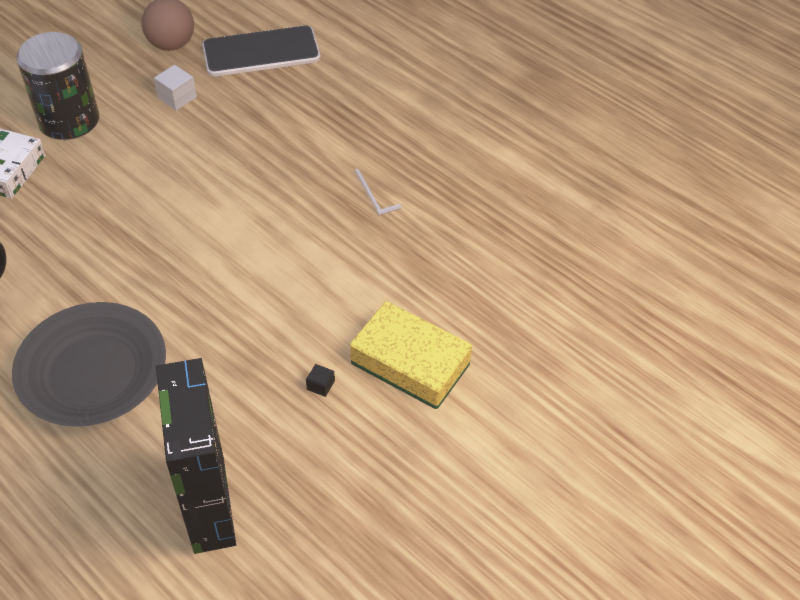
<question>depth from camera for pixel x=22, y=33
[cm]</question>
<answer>About 144 cm from the camera.</answer>
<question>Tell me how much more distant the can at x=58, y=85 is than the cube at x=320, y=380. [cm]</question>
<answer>by 17 cm</answer>
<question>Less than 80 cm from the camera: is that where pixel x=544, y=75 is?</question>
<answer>no</answer>
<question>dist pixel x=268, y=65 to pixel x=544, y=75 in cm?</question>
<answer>About 36 cm, straight-line.</answer>
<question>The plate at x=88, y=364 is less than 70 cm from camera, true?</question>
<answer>no</answer>
